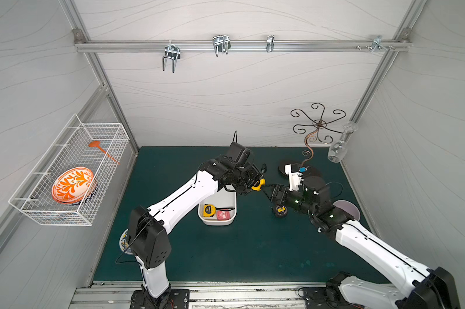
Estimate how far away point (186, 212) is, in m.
0.521
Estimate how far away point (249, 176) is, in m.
0.712
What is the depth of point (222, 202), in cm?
99.3
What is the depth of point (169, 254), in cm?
50.3
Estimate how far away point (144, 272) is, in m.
0.548
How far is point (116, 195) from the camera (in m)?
1.073
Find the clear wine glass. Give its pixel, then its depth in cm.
(336, 151), 90.2 cm
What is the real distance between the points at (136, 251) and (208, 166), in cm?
27.0
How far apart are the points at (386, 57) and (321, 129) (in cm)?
38.9
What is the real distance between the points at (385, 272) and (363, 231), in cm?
9.3
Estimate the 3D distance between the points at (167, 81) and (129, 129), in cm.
35.6
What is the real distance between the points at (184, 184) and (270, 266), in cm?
51.9
